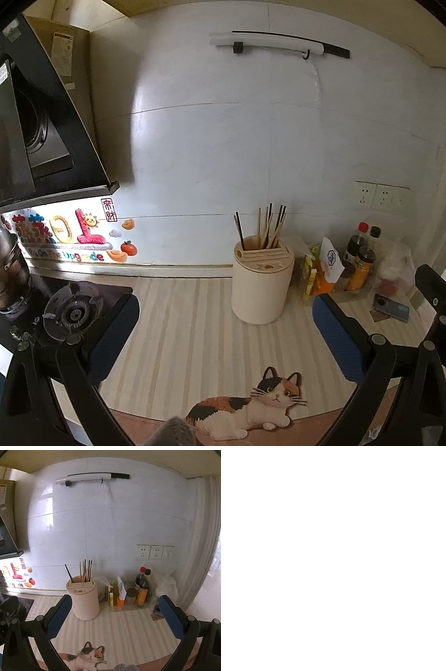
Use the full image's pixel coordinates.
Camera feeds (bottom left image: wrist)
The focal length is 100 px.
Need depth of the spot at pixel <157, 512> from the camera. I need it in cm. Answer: about 44.3 centimeters
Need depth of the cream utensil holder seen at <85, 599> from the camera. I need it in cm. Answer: about 40.1 centimeters
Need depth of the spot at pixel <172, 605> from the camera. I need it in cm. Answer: about 7.9 centimeters
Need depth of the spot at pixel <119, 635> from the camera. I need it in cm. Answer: about 38.5 centimeters
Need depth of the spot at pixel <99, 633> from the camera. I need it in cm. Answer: about 39.3 centimeters
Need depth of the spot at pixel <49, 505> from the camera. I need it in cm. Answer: about 37.9 centimeters
